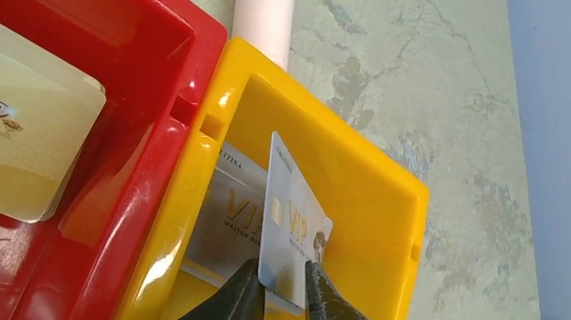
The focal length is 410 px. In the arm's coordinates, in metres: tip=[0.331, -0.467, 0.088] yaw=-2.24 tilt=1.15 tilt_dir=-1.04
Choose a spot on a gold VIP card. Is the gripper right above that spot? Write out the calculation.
Gold VIP card: at (31, 107)
Where the gripper would land: (283, 271)
Offset right in the picture ~ -0.079 m
Offset up in the picture ~ 0.053 m
Picture right, in the arm's axes = (cos(yaw), sin(yaw)) = (cos(-2.24), sin(-2.24)) = (-0.620, -0.784)
Picture up, in the arm's axes = (-sin(yaw), cos(yaw)) = (0.784, -0.620)
Move = offset right * picture right + offset up * picture up = -0.079 * (-0.620, -0.784) + 0.053 * (0.784, -0.620) = (0.091, 0.029) m
Target = tip + move = (0.331, -0.467) + (0.091, 0.029) = (0.422, -0.438) m
Distance to move = sqrt(0.091**2 + 0.029**2) = 0.096 m
Lined up (within 0.02 m)? 0.096 >= 0.02, so no
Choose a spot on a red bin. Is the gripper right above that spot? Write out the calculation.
Red bin: at (44, 283)
Where the gripper would land: (283, 271)
Offset right in the picture ~ -0.069 m
Offset up in the picture ~ -0.005 m
Picture right, in the arm's axes = (cos(yaw), sin(yaw)) = (cos(-2.24), sin(-2.24)) = (-0.620, -0.784)
Picture up, in the arm's axes = (-sin(yaw), cos(yaw)) = (0.784, -0.620)
Move = offset right * picture right + offset up * picture up = -0.069 * (-0.620, -0.784) + (-0.005) * (0.784, -0.620) = (0.039, 0.057) m
Target = tip + move = (0.331, -0.467) + (0.039, 0.057) = (0.370, -0.410) m
Distance to move = sqrt(0.039**2 + 0.057**2) = 0.069 m
Lined up (within 0.02 m)? 0.069 >= 0.02, so no
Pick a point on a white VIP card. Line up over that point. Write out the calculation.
White VIP card: at (295, 223)
Where the gripper would land: (283, 271)
Offset right in the picture ~ 0.004 m
Offset up in the picture ~ 0.017 m
Picture right, in the arm's axes = (cos(yaw), sin(yaw)) = (cos(-2.24), sin(-2.24)) = (-0.620, -0.784)
Picture up, in the arm's axes = (-sin(yaw), cos(yaw)) = (0.784, -0.620)
Move = offset right * picture right + offset up * picture up = 0.004 * (-0.620, -0.784) + 0.017 * (0.784, -0.620) = (0.011, -0.014) m
Target = tip + move = (0.331, -0.467) + (0.011, -0.014) = (0.342, -0.481) m
Distance to move = sqrt(0.011**2 + (-0.014)**2) = 0.018 m
Lined up to begin with (within 0.02 m)? 0.018 < 0.02, so yes
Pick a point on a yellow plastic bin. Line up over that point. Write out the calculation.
Yellow plastic bin: at (375, 202)
Where the gripper would land: (283, 271)
Offset right in the picture ~ 0.061 m
Offset up in the picture ~ 0.033 m
Picture right, in the arm's axes = (cos(yaw), sin(yaw)) = (cos(-2.24), sin(-2.24)) = (-0.620, -0.784)
Picture up, in the arm's axes = (-sin(yaw), cos(yaw)) = (0.784, -0.620)
Move = offset right * picture right + offset up * picture up = 0.061 * (-0.620, -0.784) + 0.033 * (0.784, -0.620) = (-0.012, -0.068) m
Target = tip + move = (0.331, -0.467) + (-0.012, -0.068) = (0.319, -0.535) m
Distance to move = sqrt((-0.012)**2 + (-0.068)**2) = 0.069 m
Lined up to begin with (within 0.02 m)? 0.069 >= 0.02, so no
